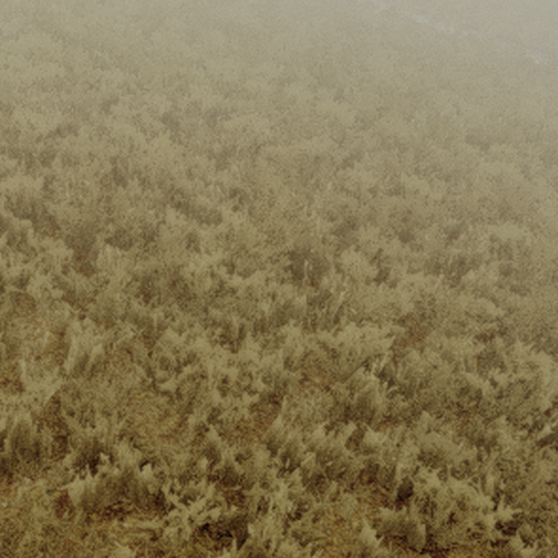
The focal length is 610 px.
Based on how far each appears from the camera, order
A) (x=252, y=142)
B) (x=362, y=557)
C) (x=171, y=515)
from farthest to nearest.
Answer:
1. (x=252, y=142)
2. (x=362, y=557)
3. (x=171, y=515)

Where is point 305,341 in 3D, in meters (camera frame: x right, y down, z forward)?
(0.20, 0.48, 5.10)

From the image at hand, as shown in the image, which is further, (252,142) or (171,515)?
(252,142)

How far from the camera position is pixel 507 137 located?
11251 mm

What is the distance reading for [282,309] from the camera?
554 centimetres

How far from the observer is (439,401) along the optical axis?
5041 millimetres

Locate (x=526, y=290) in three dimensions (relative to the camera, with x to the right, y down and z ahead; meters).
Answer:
(2.69, 0.08, 6.94)

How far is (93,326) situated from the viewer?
4.67m

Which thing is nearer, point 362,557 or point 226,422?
point 362,557

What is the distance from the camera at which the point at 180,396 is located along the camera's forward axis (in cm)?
452

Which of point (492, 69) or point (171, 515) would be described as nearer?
point (171, 515)

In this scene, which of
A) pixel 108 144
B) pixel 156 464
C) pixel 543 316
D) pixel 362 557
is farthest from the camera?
pixel 108 144

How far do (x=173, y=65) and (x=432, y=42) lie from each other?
31.8 ft

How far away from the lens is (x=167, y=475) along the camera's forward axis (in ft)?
12.3

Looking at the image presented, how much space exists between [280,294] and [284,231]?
39.0 inches

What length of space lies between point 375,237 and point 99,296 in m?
3.15

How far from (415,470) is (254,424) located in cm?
116

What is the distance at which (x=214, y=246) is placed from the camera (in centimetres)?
567

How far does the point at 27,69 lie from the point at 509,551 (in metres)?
7.68

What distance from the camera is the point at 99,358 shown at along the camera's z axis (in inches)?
179

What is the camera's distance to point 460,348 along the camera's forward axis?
5464 mm

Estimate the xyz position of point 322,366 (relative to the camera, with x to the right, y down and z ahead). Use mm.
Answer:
(338, 687, 5168)

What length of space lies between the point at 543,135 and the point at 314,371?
8.93 meters
